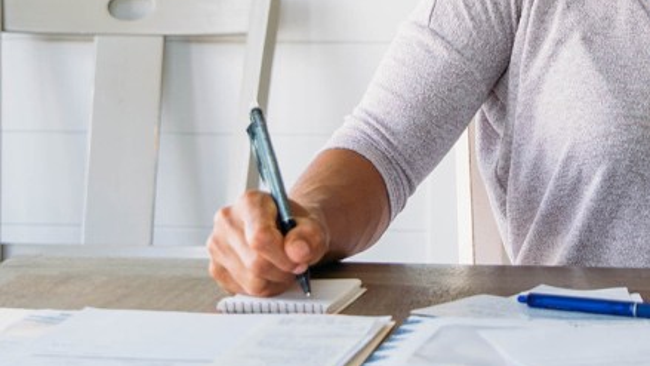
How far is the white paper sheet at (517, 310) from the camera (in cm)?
93.4
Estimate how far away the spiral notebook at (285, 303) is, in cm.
95.7
